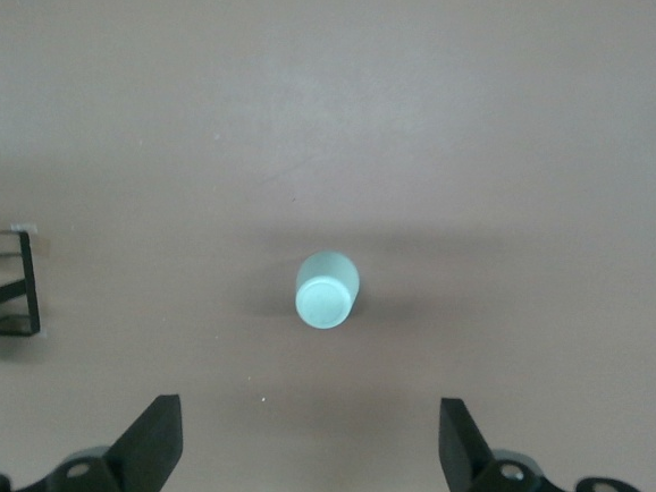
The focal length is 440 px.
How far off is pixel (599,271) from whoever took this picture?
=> approximately 50.5 centimetres
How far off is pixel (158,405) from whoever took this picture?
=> approximately 14.2 centimetres
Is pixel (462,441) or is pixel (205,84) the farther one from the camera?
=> pixel (205,84)
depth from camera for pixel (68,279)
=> approximately 54.5 centimetres
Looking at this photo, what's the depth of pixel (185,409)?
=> approximately 56.9 centimetres
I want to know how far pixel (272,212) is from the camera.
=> approximately 51.5 centimetres
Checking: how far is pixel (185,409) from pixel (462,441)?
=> approximately 52.6 centimetres
